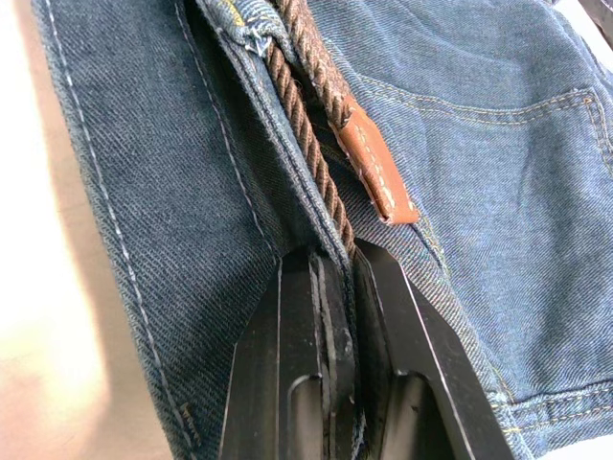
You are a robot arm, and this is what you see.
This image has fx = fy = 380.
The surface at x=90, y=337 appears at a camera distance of 8.3 cm.
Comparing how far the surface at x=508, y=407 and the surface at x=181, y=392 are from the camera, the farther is the surface at x=508, y=407.
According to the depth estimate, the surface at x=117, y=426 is 8.1 cm from the camera.
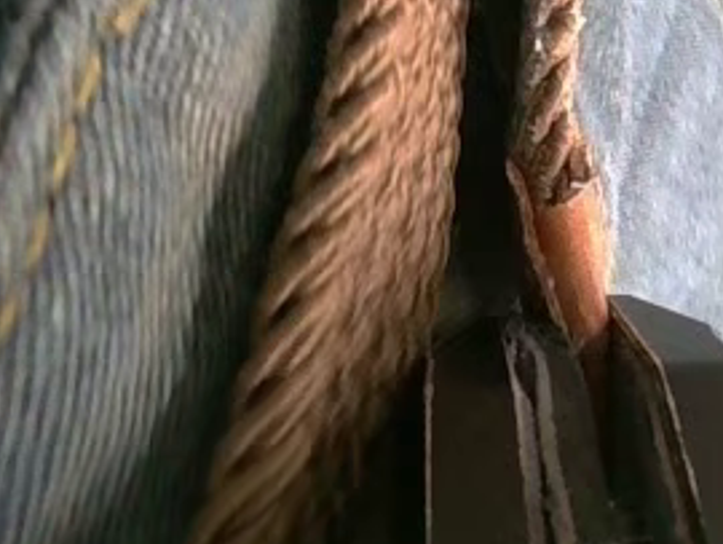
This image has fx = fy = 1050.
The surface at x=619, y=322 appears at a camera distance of 8.0 cm.
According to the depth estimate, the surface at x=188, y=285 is 6.6 cm from the camera.
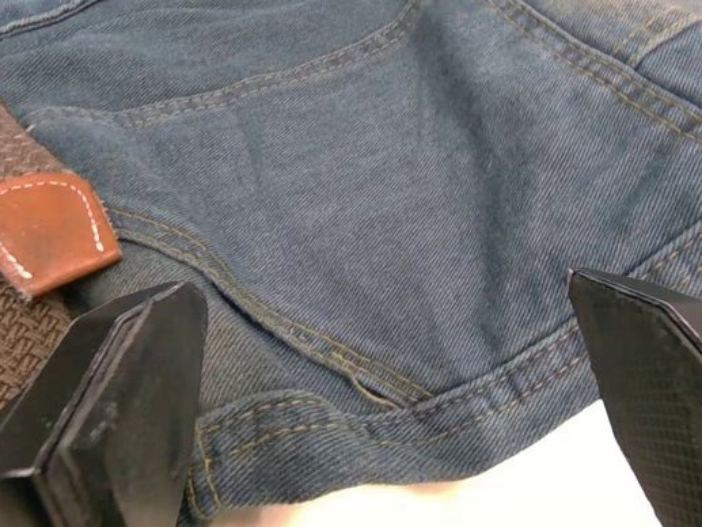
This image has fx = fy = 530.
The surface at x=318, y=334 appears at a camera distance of 13.3 cm.
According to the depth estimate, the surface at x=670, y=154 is 14.6 cm from the camera.
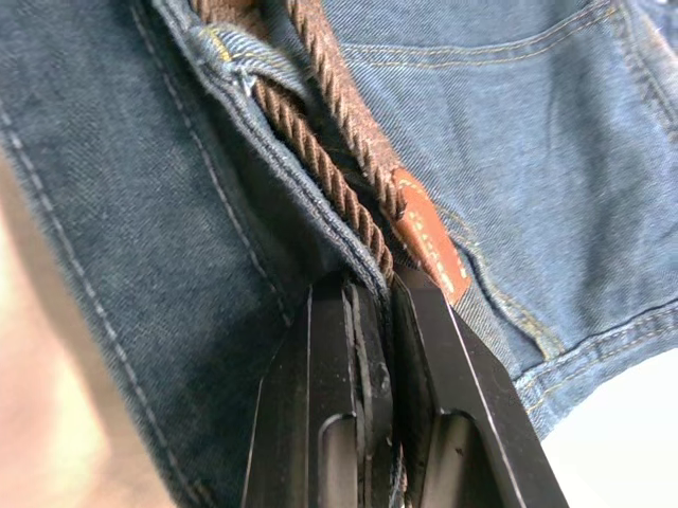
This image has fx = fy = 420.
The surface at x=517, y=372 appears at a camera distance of 14.4 cm.
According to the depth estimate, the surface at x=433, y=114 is 14.8 cm from the camera.
